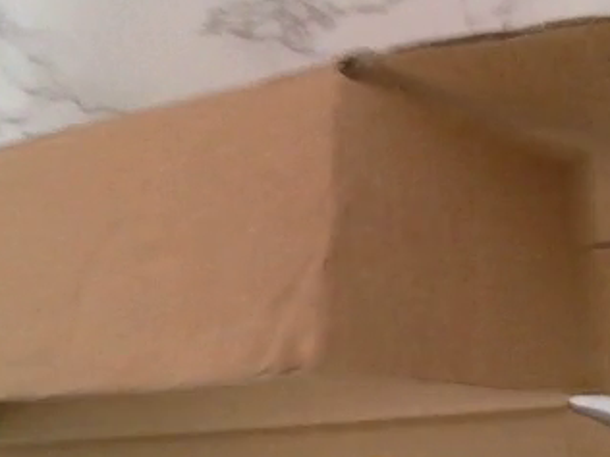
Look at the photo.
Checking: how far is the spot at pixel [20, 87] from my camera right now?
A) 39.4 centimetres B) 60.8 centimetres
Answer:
A) 39.4 centimetres
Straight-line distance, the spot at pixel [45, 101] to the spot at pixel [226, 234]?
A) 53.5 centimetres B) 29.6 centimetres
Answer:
B) 29.6 centimetres
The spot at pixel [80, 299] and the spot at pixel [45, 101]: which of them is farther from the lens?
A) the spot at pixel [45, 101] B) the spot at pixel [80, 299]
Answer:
A) the spot at pixel [45, 101]
